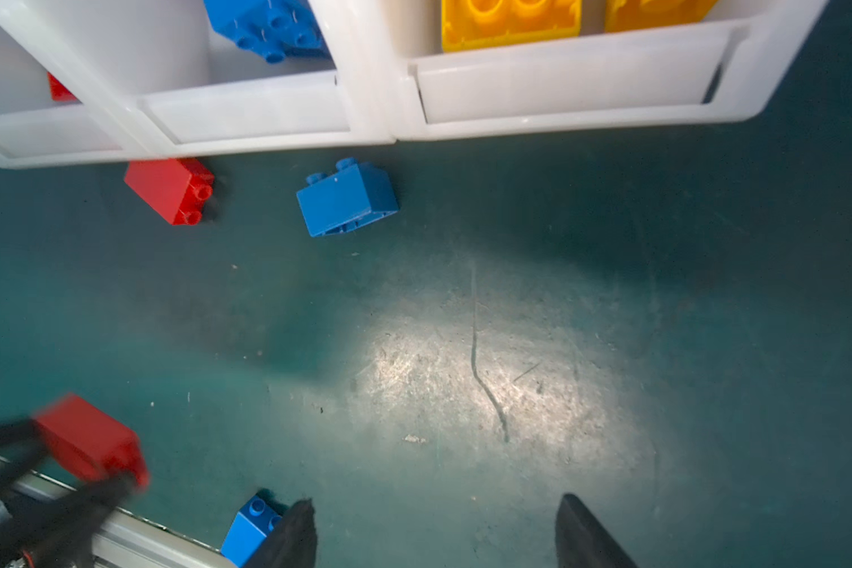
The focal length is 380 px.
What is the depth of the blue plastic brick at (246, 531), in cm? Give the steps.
Real size ≈ 4.3 cm
Edge pixels: (225, 557), (268, 505)
Size in pixels = √((268 − 225)² + (557 − 505)²) = 67 px
Depth = focal length × real size ÷ size in pixels = 380 × 4.3 ÷ 67 = 24.4 cm
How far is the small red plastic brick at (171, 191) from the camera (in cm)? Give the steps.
Real size ≈ 4.2 cm
Edge pixels: (136, 191), (212, 191)
Size in pixels = 212 − 136 = 76 px
Depth = focal length × real size ÷ size in pixels = 380 × 4.2 ÷ 76 = 21.0 cm
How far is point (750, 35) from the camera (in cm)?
10.0
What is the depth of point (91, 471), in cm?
15.1
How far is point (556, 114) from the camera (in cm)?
13.0
